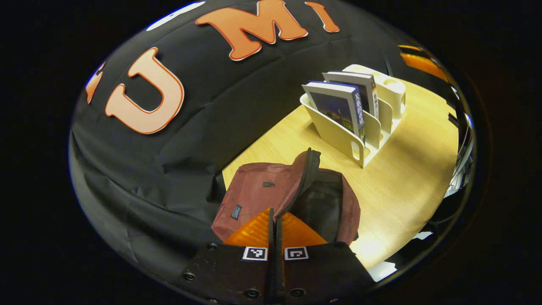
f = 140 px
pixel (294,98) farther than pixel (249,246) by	53 cm
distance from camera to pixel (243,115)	53 cm
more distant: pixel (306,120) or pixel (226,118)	pixel (306,120)
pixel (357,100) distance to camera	22 cm
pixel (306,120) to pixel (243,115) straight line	28 cm
